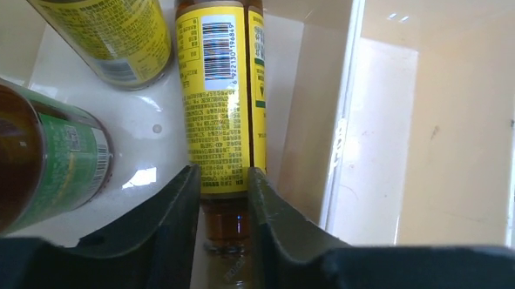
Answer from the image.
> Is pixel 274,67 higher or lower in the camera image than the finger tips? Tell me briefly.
Pixel 274,67 is higher in the camera image.
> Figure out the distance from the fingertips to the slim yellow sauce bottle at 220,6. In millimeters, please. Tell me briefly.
Approximately 71 millimeters.
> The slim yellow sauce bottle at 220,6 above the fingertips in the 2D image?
Yes.
